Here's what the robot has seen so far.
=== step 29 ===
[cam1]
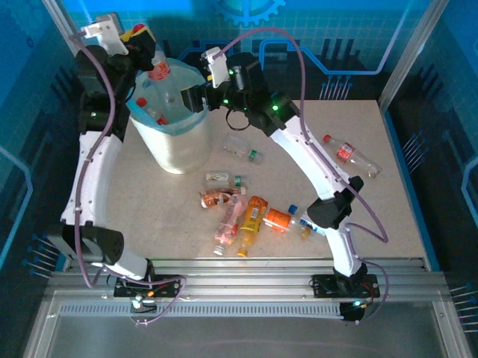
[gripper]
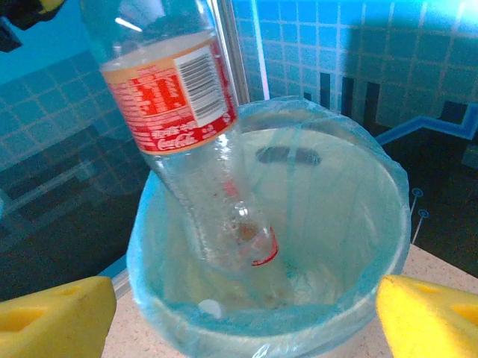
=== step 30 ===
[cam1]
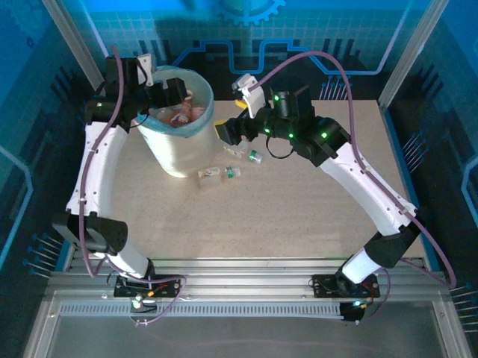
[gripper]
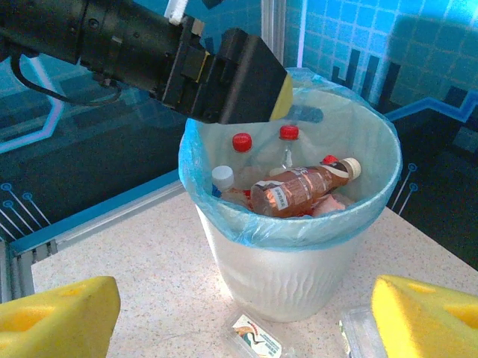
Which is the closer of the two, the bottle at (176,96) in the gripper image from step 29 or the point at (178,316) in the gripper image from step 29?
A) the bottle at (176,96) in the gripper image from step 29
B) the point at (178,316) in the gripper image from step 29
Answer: A
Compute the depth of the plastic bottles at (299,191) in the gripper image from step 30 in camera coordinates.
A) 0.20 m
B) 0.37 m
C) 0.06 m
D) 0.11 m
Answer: B
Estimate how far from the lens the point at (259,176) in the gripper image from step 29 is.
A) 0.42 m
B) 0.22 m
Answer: A
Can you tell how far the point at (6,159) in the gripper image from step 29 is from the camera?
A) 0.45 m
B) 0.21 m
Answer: A
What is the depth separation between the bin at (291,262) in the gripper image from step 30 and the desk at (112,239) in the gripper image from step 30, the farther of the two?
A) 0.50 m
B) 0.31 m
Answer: B
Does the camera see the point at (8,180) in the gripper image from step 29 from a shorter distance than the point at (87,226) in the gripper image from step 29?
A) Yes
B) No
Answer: A
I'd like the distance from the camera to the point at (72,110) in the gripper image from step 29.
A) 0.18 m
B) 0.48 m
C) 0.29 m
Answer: B
